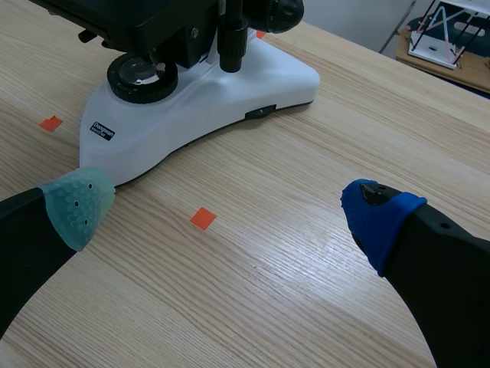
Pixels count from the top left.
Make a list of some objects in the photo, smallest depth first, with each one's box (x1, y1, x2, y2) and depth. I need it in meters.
1. orange tape square: [191, 207, 217, 231]; 0.306 m
2. orange tape square: [39, 116, 63, 133]; 0.345 m
3. white metal stand: [408, 0, 490, 69]; 1.003 m

